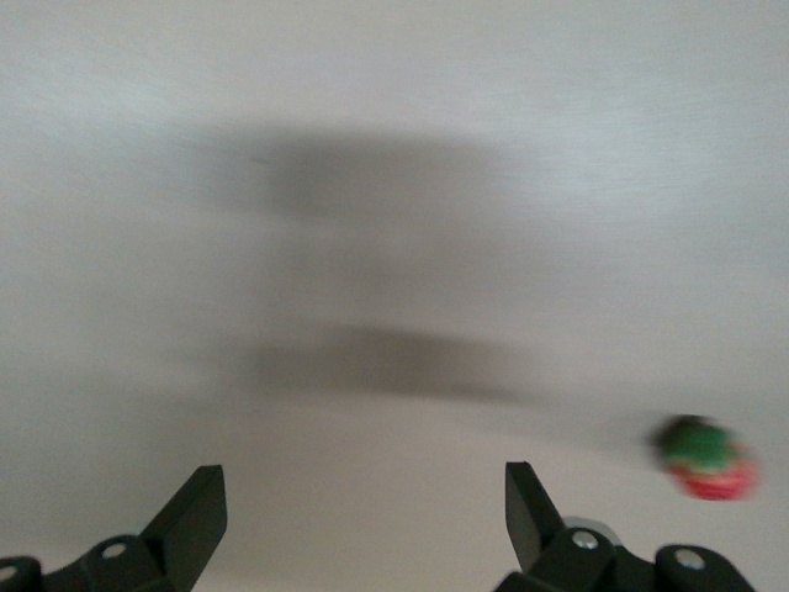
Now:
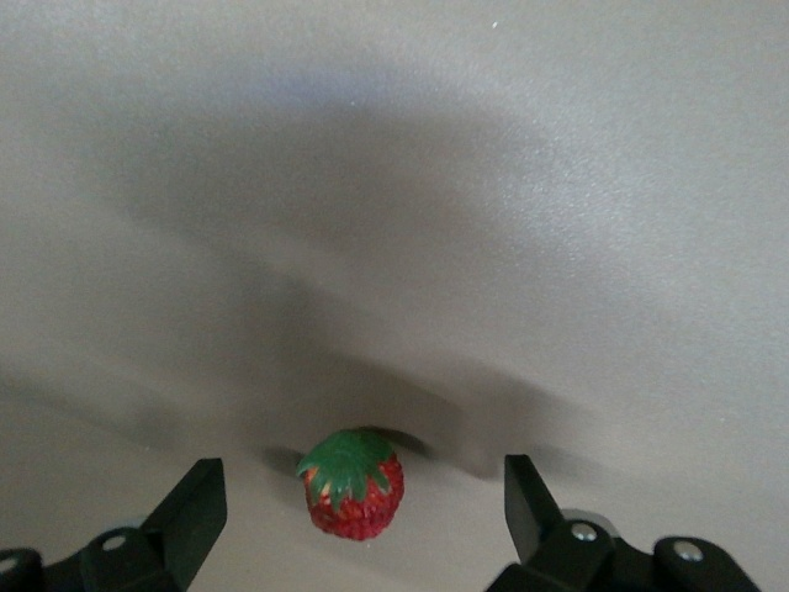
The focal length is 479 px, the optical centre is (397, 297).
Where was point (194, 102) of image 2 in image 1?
[538, 243]
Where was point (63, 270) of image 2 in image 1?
[466, 368]
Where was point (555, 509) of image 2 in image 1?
on the gripper
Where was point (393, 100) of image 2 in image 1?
[672, 203]
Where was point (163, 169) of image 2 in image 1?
[523, 289]
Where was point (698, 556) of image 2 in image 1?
on the gripper
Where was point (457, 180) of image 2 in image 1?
[728, 239]
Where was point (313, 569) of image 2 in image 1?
[671, 530]
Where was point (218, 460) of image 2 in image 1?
on the gripper
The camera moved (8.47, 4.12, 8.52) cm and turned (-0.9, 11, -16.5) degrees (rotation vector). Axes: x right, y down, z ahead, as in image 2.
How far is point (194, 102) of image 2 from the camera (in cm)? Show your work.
Match in image 1: (538, 243)
Lens distortion: small
Without the rotation = (538, 243) rotated by (0.9, -11, 16.5) degrees = (454, 266)
Disparity in x = 454 - 194 = 260 px
Pixels from centre = 454 - 397 = 57 px
Depth = (focal length * move right - pixels from centre * move ahead) / disparity = (479 * 8.47 - 57 * 8.52) / 260 = (4057.13 - 485.64) / 260 = 3571.49 / 260 = 13.7 cm
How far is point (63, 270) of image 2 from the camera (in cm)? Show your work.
Match in image 1: (466, 368)
Lens distortion: small
Without the rotation = (466, 368) rotated by (0.9, -11, 16.5) degrees = (353, 363)
Disparity in x = 353 - 63 = 290 px
Pixels from centre = 353 - 397 = -44 px
Depth = (focal length * move right - pixels from centre * move ahead) / disparity = (479 * 8.47 - (-44) * 8.52) / 290 = (4057.13 - (-374.88)) / 290 = 4432.01 / 290 = 15.3 cm
